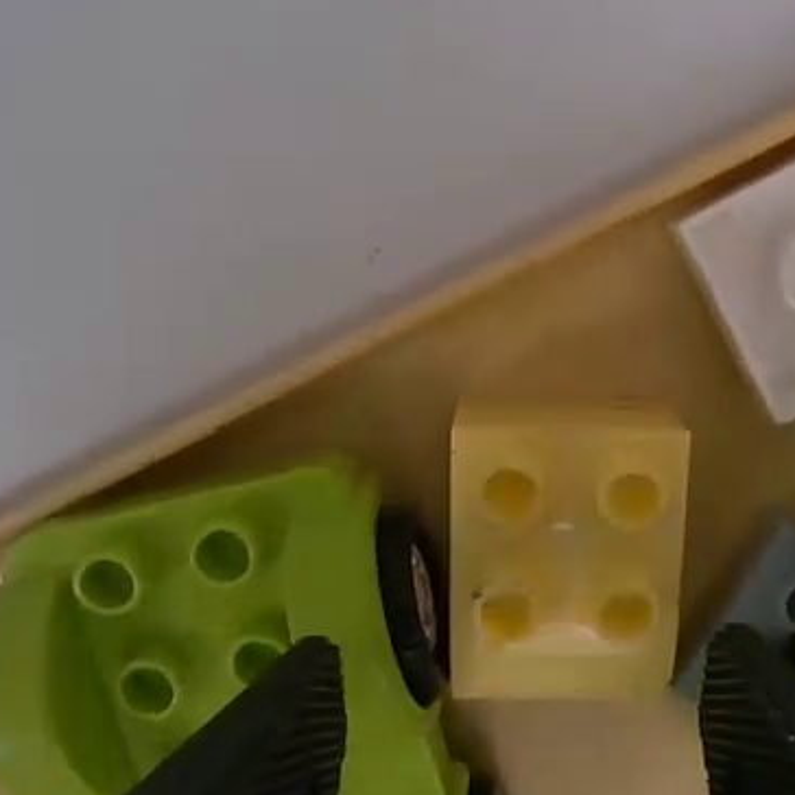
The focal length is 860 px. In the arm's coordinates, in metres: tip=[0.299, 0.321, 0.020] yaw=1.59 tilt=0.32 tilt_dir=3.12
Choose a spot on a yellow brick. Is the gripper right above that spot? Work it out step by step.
Yellow brick: at (568, 573)
Where the gripper would land: (524, 587)
Offset right in the picture: about 0.007 m
Offset up in the picture: about 0.002 m
Picture right, in the arm's axes = (cos(yaw), sin(yaw)) = (cos(1.59), sin(1.59)) = (-0.019, 1.000)
Picture up, in the arm's axes = (-sin(yaw), cos(yaw)) = (-1.000, -0.019)
Move = offset right * picture right + offset up * picture up = 0.007 * (-0.019, 1.000) + 0.002 * (-1.000, -0.019) = (-0.002, 0.007) m
Target = tip + move = (0.299, 0.321) + (-0.002, 0.007) = (0.297, 0.328) m
Length of the move = sqrt((-0.002)^2 + 0.007^2) = 0.007 m
Lined up (within 0.02 m)? 0.007 < 0.02, so yes
